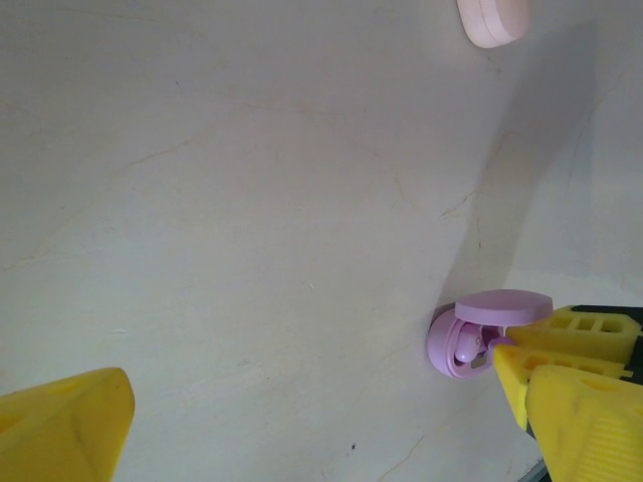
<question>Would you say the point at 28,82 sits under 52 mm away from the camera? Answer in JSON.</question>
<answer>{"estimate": false}</answer>
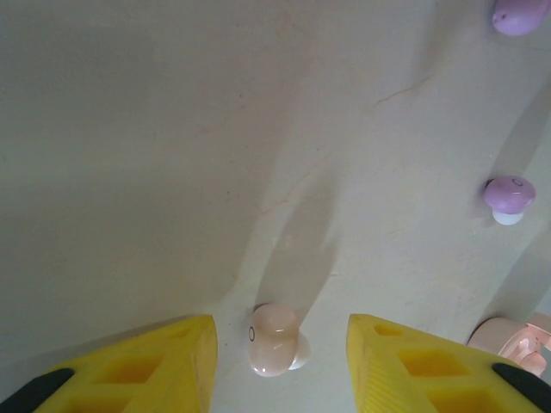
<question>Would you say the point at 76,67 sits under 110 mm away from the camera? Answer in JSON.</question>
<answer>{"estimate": true}</answer>
